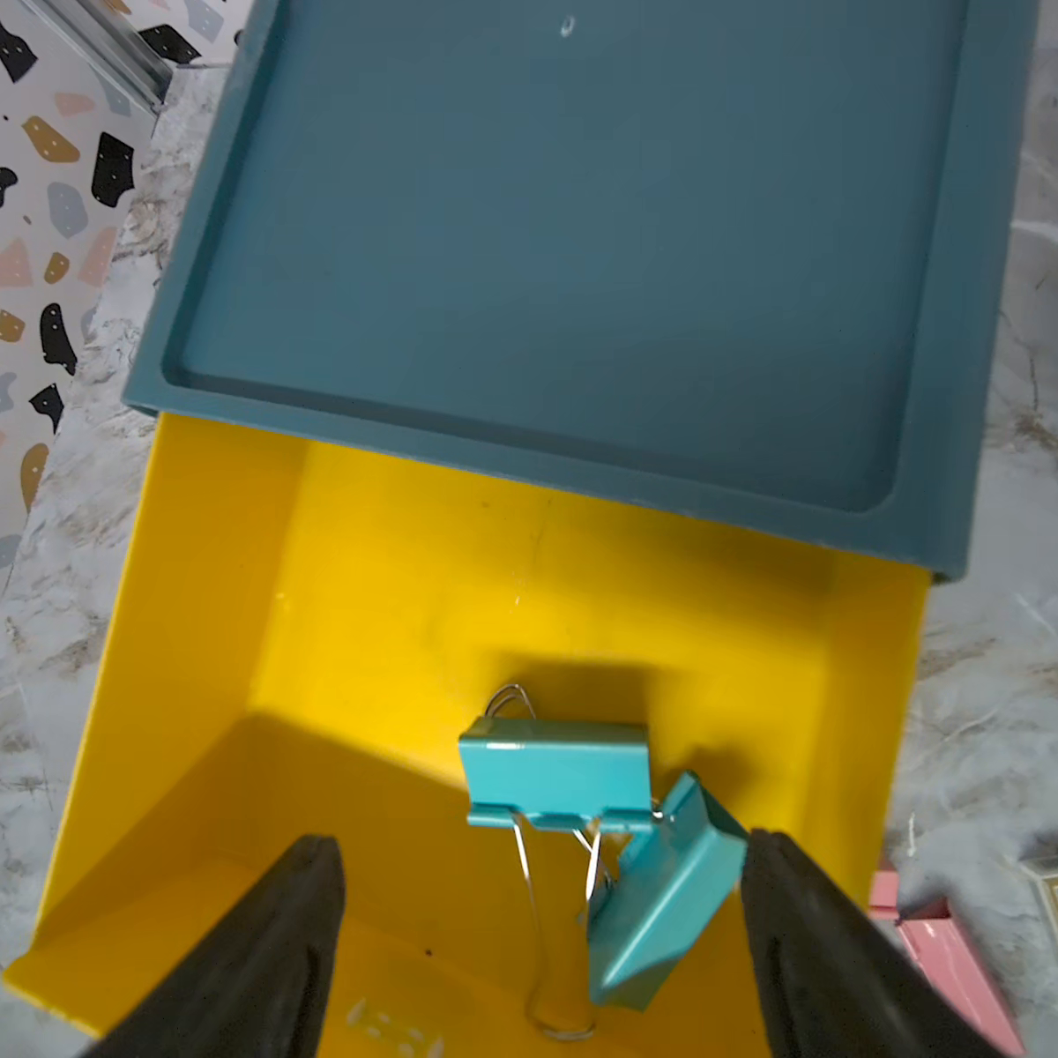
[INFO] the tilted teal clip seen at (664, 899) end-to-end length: 0.055 m.
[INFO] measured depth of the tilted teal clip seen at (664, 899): 0.141 m.
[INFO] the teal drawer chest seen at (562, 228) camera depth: 0.126 m.
